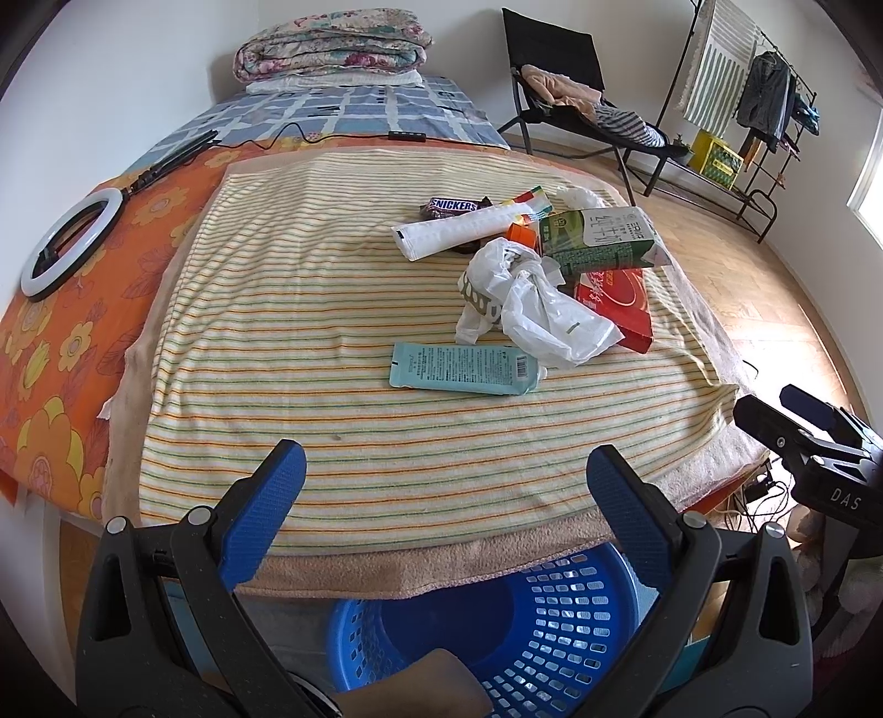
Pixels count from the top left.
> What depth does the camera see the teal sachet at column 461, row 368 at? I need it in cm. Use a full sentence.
The z-distance from the camera to the teal sachet at column 461, row 368 is 22.7 cm.
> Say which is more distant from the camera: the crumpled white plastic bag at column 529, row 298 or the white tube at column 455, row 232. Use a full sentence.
Between the crumpled white plastic bag at column 529, row 298 and the white tube at column 455, row 232, the one lying at greater depth is the white tube.
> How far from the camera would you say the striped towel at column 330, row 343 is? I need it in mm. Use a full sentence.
The z-distance from the camera to the striped towel at column 330, row 343 is 233 mm.
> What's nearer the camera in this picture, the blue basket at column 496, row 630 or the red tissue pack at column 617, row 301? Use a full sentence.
Depth-wise, of the blue basket at column 496, row 630 and the red tissue pack at column 617, row 301, the nearer is the red tissue pack.
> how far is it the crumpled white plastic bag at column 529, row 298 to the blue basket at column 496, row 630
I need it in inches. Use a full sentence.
Taking depth into account, the crumpled white plastic bag at column 529, row 298 and the blue basket at column 496, row 630 are 16.4 in apart.
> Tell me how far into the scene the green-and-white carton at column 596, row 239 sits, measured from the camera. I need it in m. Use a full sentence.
The green-and-white carton at column 596, row 239 lies at roughly 0.268 m from the camera.
